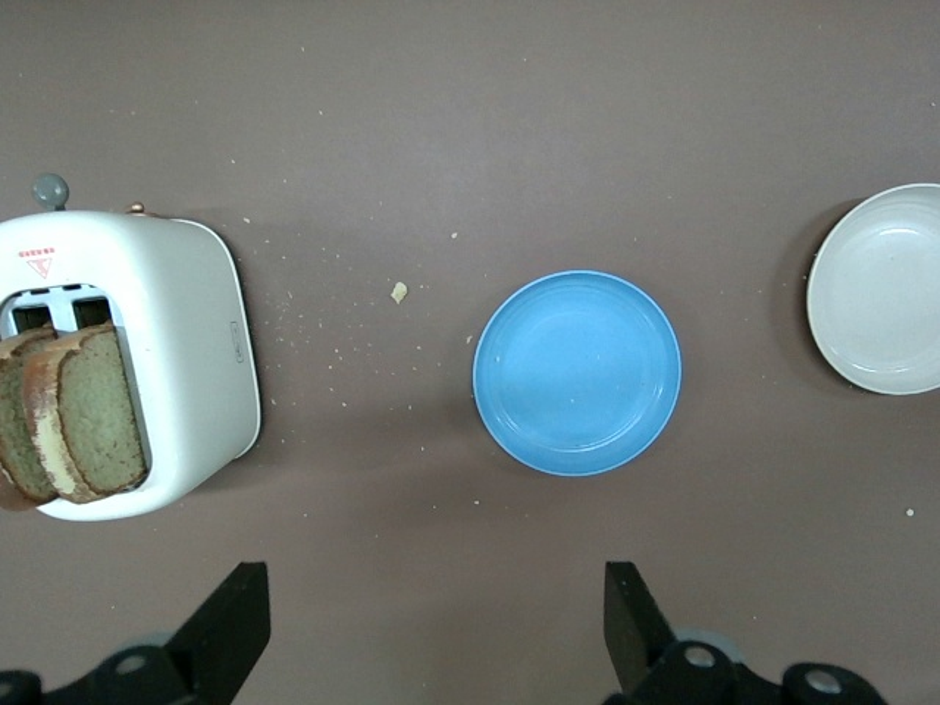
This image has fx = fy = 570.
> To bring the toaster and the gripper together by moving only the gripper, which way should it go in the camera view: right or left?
Left
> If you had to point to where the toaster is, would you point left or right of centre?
Left
